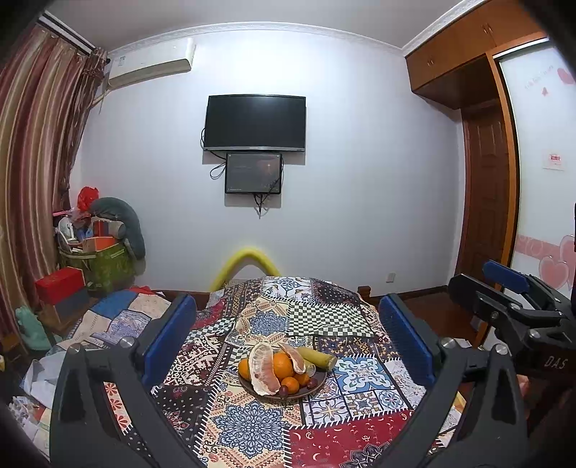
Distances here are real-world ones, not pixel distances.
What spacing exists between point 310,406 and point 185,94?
1.979m

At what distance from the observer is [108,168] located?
1.377 metres

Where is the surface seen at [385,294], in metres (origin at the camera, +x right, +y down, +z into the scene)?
(0.926, 0.592, 1.910)

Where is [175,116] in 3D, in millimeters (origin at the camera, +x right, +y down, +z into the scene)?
(-883, -904, 1402)

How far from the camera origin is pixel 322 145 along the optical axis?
158.4 centimetres

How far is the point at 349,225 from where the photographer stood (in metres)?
1.724

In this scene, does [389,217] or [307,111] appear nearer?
[307,111]

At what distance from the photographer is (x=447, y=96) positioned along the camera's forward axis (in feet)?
4.634

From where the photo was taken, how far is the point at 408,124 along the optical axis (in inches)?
63.86

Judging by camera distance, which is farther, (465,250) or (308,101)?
(465,250)

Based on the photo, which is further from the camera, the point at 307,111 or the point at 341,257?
the point at 341,257

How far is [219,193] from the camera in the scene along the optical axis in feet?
5.118

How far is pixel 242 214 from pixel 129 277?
3.659 feet

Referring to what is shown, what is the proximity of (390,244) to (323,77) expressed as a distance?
1.540 meters

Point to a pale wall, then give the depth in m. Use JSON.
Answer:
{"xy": [360, 162], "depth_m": 1.638}

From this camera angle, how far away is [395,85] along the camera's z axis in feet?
5.060

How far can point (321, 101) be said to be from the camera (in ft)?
4.974

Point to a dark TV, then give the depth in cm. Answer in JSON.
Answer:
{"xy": [254, 122], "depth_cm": 143.2}

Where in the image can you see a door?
[485,194]

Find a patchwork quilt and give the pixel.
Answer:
(251, 432)

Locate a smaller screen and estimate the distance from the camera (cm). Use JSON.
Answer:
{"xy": [253, 172], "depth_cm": 149.4}

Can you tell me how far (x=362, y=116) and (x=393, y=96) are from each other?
0.437 metres
